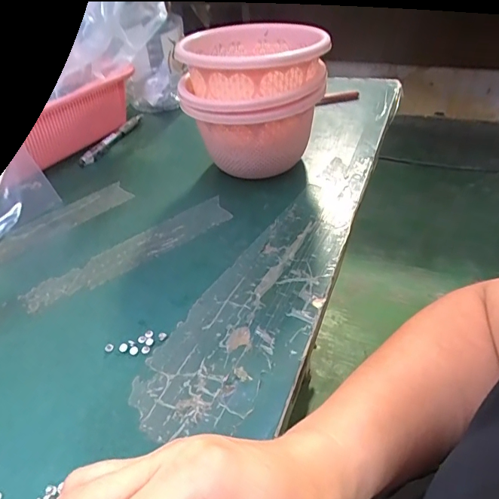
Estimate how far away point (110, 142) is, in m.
0.56
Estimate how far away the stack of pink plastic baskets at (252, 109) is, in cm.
44.7
